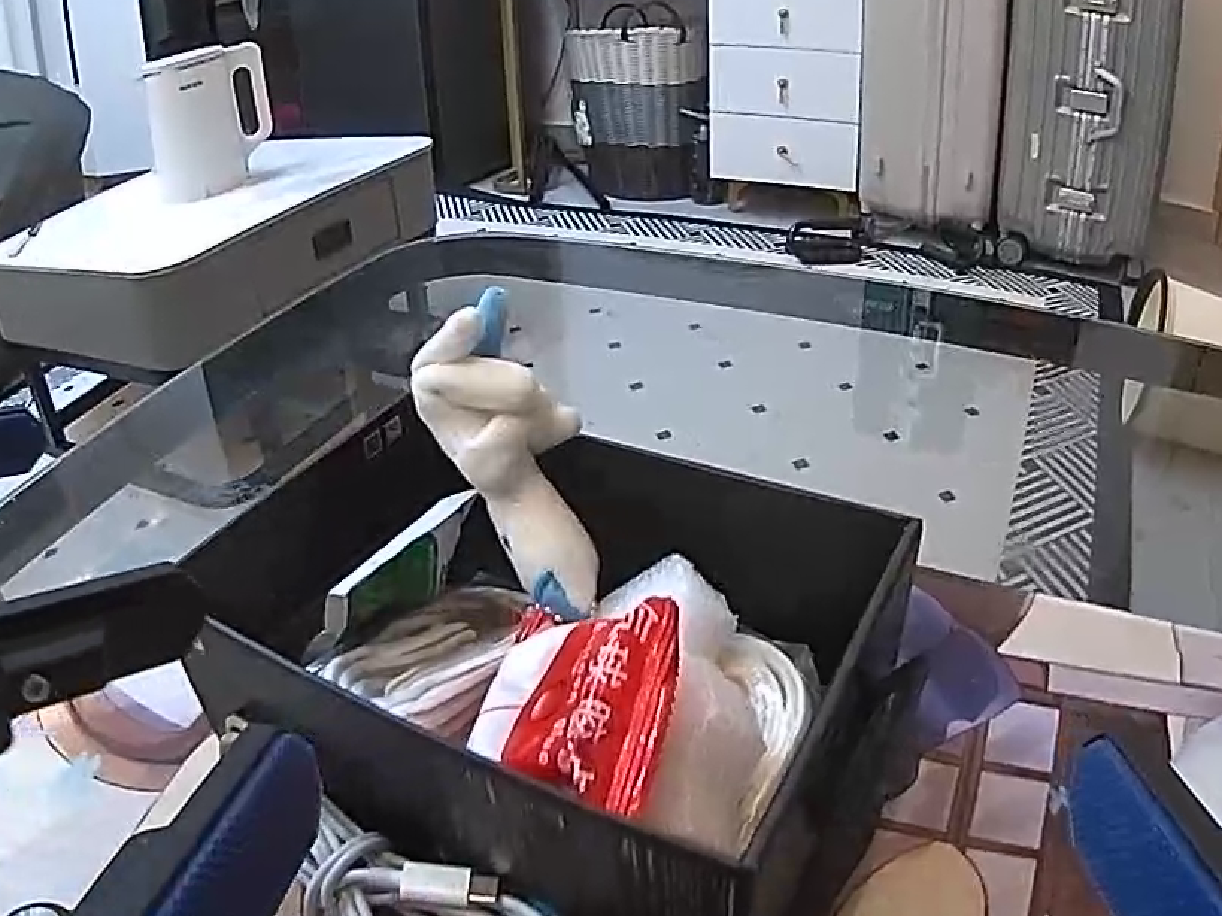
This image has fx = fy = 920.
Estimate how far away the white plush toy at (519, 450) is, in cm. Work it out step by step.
True span: about 8.6 cm
Edge pixels: (443, 324), (598, 579)
Span in the image = sqrt((598 - 443)^2 + (579 - 324)^2) = 298 px
Distance = focal length * true span / span in the image = 920 * 8.6 / 298 = 26.6 cm
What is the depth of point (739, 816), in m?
0.206
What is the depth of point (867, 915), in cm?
22.1
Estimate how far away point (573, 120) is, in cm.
226.0
